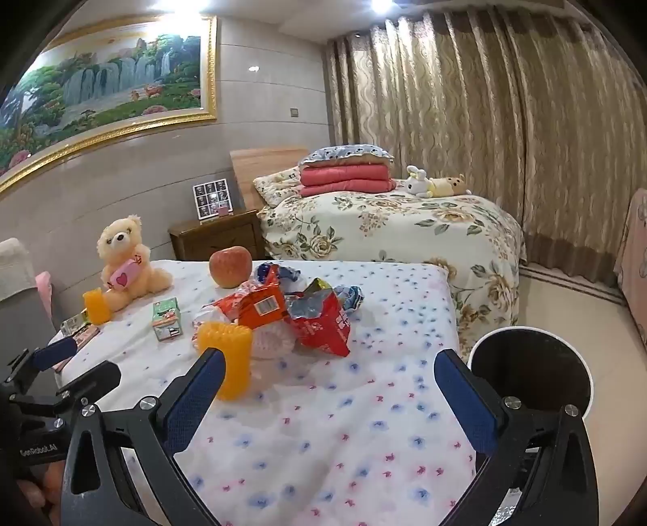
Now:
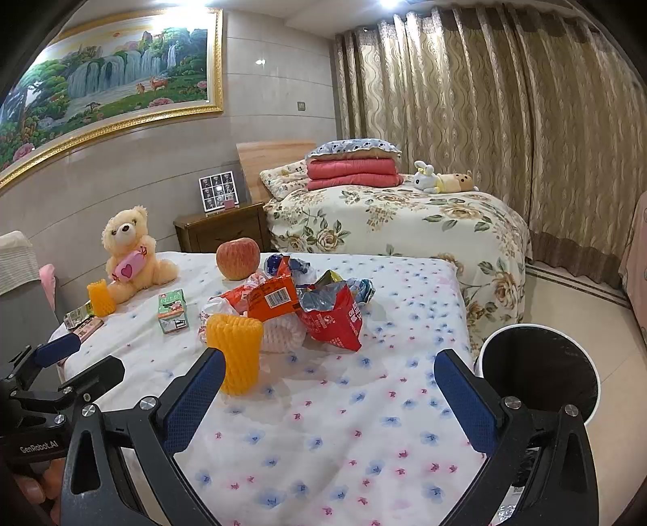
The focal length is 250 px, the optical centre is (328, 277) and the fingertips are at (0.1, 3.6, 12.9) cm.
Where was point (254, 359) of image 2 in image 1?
[244, 365]
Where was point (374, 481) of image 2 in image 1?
[361, 483]
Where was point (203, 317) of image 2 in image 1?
[196, 324]
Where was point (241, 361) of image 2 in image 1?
[231, 368]
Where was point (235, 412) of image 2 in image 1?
[227, 417]
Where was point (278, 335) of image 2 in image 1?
[268, 341]
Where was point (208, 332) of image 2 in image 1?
[200, 340]
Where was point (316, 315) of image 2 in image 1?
[303, 322]
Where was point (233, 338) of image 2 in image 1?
[223, 346]
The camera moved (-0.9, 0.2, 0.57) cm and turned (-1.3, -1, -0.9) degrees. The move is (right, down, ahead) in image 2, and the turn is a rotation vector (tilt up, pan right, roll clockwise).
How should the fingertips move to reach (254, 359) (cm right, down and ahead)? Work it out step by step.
Match in image 1: (244, 365)
Lens distortion: small
Corrected for the turn = (244, 365) rotated by (1.3, 1, 0.9) degrees = (248, 357)
Disparity in x = 248 − 254 = -6 px, too small to triangulate
Depth by eye ≈ 22.7 cm
Right of the camera ≈ -7.2 cm
Down from the camera ≈ 8.0 cm
Offset = (right, down, depth) − fingertips = (-7.2, 8.0, 22.7) − (0.1, 3.6, 12.9) = (-7.3, 4.4, 9.8) cm
Would the fingertips close on that exact spot? no
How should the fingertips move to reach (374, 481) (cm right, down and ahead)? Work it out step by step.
Match in image 1: (361, 483)
Lens distortion: too large to triangulate
Depth by eye ≈ 13.6 cm
Right of the camera ≈ 3.4 cm
Down from the camera ≈ 15.0 cm
Offset = (right, down, depth) − fingertips = (3.4, 15.0, 13.6) − (0.1, 3.6, 12.9) = (3.3, 11.4, 0.7) cm
Would the fingertips close on that exact spot? no
